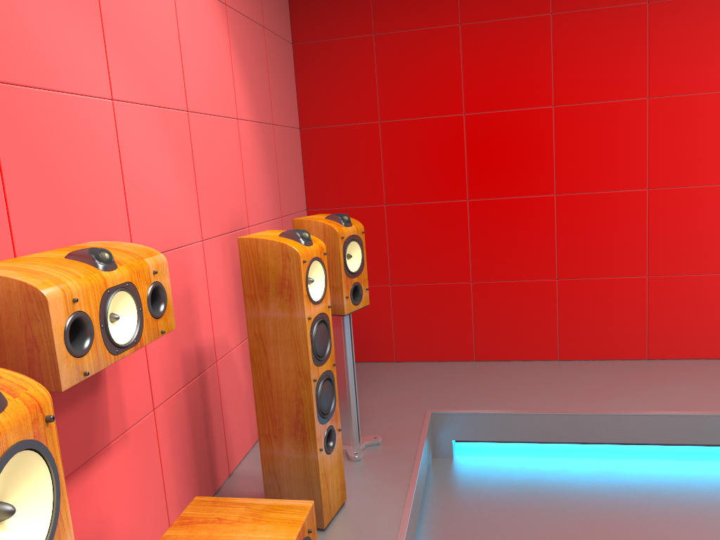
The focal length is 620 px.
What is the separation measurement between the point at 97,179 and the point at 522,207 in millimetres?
2523

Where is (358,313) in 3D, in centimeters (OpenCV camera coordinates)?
(-1, 28, 397)

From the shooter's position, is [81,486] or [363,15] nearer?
[81,486]

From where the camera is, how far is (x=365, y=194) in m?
3.83

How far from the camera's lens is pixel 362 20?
12.0 ft

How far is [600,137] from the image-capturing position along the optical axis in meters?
3.51

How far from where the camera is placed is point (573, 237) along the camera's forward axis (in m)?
3.63

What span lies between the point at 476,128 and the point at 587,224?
2.79ft

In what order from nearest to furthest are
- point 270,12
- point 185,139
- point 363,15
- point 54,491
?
point 54,491, point 185,139, point 270,12, point 363,15

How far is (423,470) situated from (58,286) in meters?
1.89

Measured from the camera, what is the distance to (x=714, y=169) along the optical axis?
3426 mm

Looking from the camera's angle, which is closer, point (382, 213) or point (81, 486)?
point (81, 486)

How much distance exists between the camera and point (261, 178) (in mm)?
3149

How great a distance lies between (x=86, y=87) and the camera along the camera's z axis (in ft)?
5.84

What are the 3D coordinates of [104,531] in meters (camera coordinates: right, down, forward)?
(-0.73, 0.75, 1.78)

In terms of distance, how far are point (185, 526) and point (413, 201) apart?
99.8 inches

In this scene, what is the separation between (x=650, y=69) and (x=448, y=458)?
2.35 metres

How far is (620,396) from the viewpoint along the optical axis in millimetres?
3169

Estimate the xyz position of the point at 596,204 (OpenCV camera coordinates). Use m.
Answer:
(1.36, -0.38, 3.58)

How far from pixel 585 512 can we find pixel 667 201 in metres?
1.84

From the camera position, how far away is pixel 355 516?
2258 millimetres

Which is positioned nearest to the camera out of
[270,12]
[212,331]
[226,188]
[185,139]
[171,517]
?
[171,517]

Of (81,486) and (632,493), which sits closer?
(81,486)
